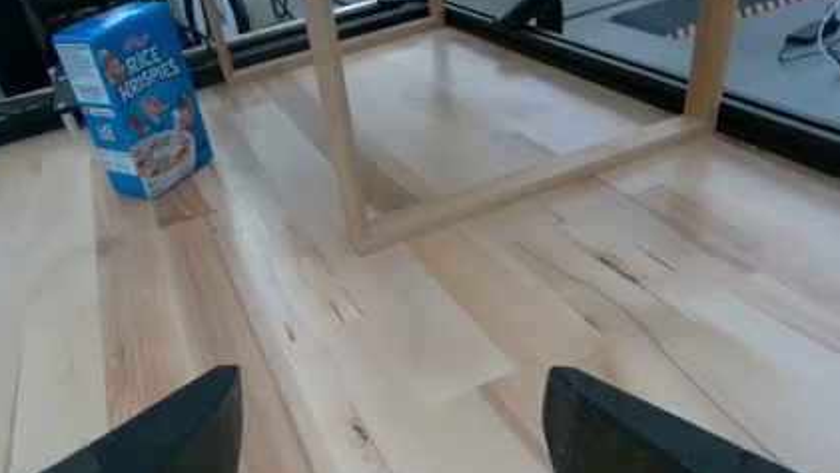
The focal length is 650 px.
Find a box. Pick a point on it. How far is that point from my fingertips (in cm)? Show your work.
Where the fingertips would meet: pixel (396, 398), depth ≈ 10.9 cm
Box: pixel (118, 50), depth ≈ 43.4 cm
Ahead = object depth − fingertip depth = 43.4 − 10.9 = 32.5 cm
Right of the fingertips ≈ -15.6 cm
Down from the fingertips ≈ -17.9 cm
Total distance = √(ahead² + right² + down²) = √(32.5² + (-15.6)² + (-17.9)²) = 40.2 cm
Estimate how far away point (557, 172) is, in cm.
40.2
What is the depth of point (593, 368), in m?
0.27
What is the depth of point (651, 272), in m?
0.32
